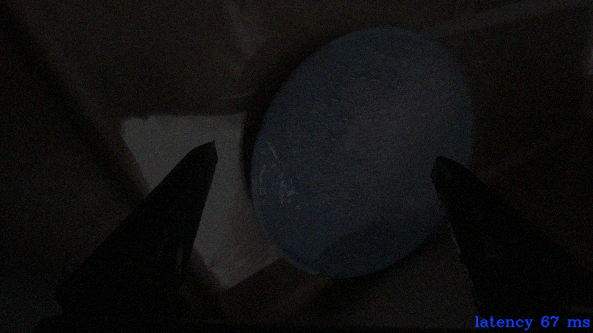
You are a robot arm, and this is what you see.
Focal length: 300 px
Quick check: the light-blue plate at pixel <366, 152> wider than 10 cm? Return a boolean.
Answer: true
